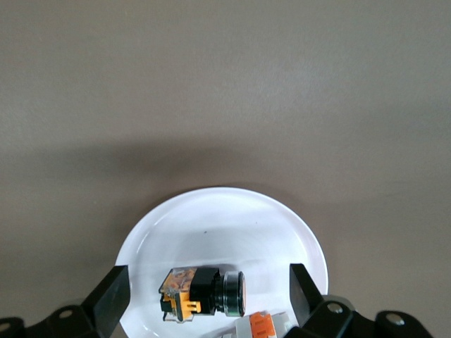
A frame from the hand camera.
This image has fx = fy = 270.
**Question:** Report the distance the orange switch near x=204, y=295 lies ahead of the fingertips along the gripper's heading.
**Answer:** 4.4 cm in the pointing direction.

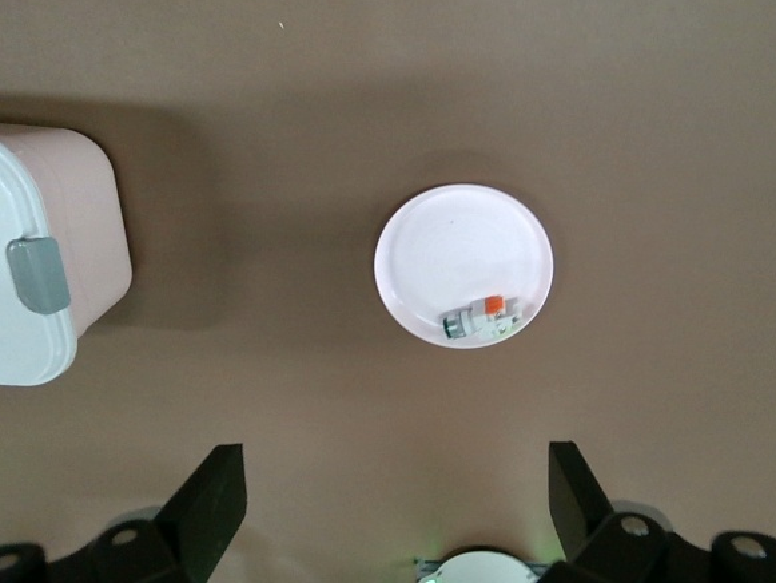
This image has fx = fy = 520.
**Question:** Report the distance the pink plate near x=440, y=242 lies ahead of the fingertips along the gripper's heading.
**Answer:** 38.5 cm in the pointing direction.

